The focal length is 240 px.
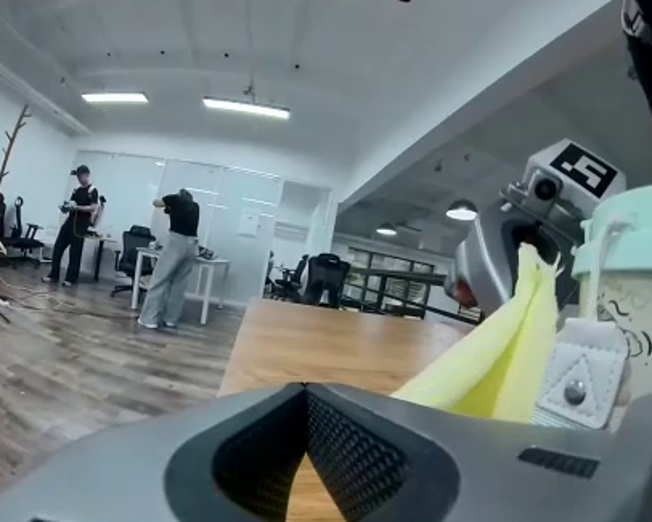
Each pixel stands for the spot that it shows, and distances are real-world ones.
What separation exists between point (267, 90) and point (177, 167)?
2.079 meters

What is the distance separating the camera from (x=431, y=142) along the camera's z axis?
6.427 feet

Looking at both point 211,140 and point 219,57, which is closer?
point 219,57

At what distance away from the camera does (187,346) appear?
6.278ft

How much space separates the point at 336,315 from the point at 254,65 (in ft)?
12.936

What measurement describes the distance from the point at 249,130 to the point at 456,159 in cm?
390.2

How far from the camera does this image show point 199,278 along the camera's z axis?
3877 millimetres

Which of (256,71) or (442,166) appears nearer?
(256,71)

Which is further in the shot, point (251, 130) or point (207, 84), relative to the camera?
point (251, 130)

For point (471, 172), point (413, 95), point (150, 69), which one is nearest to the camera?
point (413, 95)

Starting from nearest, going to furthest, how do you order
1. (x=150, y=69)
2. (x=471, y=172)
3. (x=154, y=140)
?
1. (x=150, y=69)
2. (x=154, y=140)
3. (x=471, y=172)

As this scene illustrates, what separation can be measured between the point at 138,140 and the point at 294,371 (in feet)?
17.531

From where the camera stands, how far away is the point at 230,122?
12.947 ft

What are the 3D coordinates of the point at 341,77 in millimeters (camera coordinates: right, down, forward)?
(259, -2701, 3098)

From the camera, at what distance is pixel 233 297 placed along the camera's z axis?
13.091 ft

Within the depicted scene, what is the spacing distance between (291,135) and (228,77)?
148.9 centimetres

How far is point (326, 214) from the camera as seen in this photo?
14.457 ft

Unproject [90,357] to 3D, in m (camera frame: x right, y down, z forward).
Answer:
(-1.660, 0.690, 1.212)

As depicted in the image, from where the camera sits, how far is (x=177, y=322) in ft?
8.020

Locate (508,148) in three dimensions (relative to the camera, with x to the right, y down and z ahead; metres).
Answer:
(3.141, -1.919, 3.454)

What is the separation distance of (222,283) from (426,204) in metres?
5.388

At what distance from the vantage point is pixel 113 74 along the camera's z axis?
8.739 feet

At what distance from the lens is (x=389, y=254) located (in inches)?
244.61
